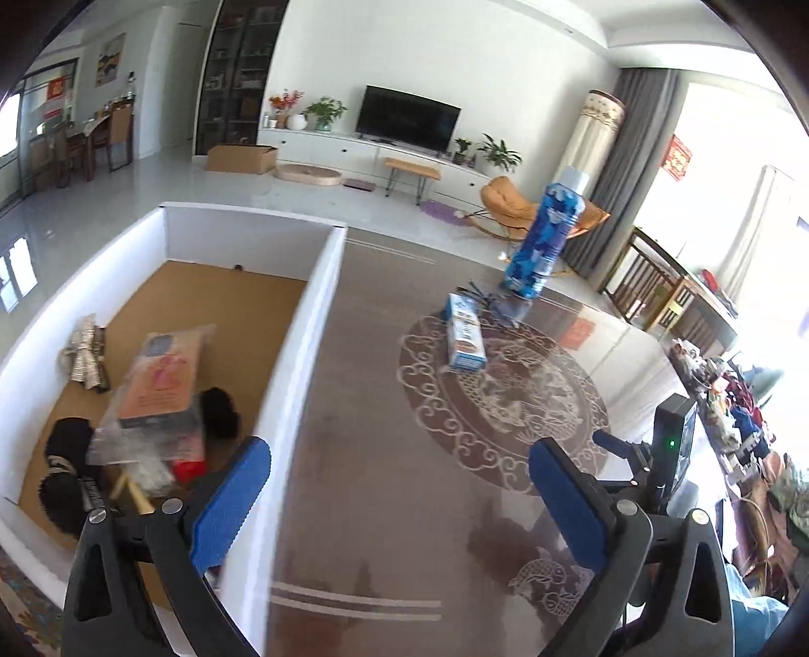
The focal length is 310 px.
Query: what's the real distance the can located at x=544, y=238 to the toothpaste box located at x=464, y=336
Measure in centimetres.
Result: 30.1 cm
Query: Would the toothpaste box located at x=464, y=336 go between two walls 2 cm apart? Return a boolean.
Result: false
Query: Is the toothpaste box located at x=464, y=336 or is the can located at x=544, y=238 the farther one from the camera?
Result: the can
